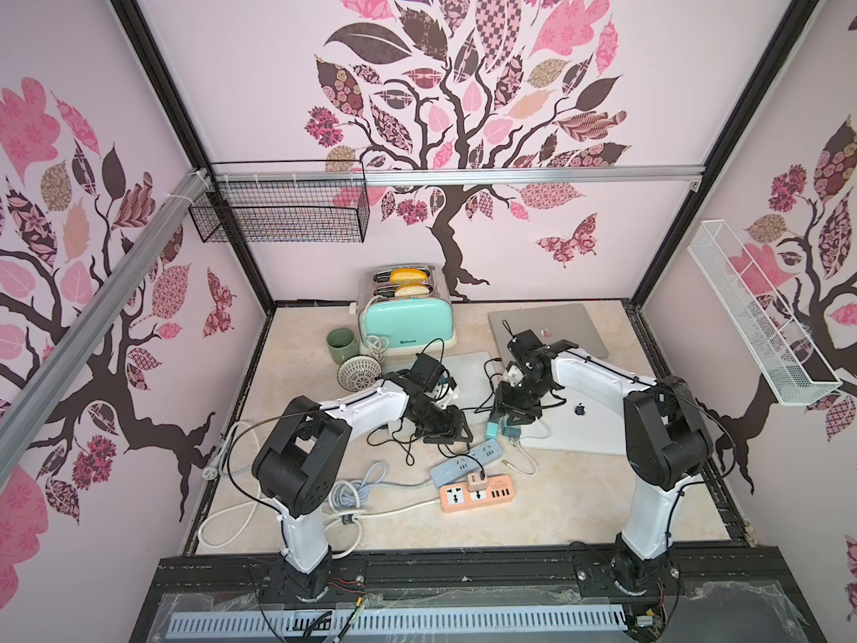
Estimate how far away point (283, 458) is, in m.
0.501
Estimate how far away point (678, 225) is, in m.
1.033
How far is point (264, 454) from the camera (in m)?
0.505
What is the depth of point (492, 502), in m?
0.832
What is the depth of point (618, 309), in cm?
122.6
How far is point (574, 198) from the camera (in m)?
1.013
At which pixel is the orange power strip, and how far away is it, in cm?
(499, 490), 83.7 cm
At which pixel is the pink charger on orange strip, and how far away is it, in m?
(474, 483), 0.806 m
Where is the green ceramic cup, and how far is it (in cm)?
(342, 344), 107.4 cm
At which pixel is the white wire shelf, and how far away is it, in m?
(736, 288), 0.873 m
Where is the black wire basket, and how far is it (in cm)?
(325, 198), 95.2 cm
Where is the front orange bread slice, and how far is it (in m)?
(405, 290), 0.998 m
